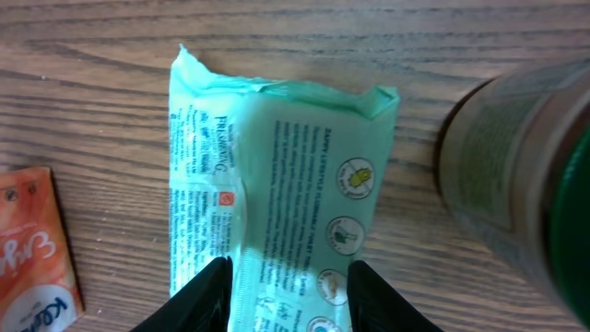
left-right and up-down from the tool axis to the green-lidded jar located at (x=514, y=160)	Right by 5.0 cm, up by 4.4 cm
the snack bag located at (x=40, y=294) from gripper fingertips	11.2 cm
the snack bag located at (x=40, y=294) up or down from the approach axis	Down
